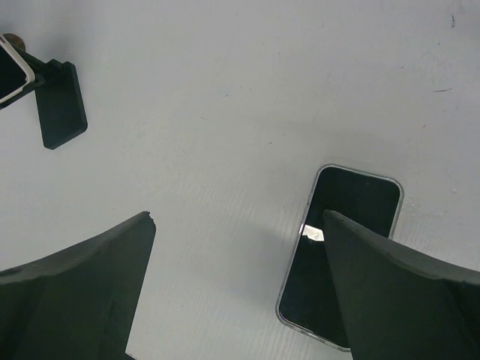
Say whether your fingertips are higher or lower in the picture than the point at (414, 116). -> The fingertips are lower in the picture.
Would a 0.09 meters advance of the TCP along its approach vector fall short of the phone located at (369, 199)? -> no
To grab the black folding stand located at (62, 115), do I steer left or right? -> Looks like left.
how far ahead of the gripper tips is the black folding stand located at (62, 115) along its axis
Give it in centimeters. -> 23.8 centimeters or so.
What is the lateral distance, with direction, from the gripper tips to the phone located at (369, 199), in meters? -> Estimate: 0.112 meters right.
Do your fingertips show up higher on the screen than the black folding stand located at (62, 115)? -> No.
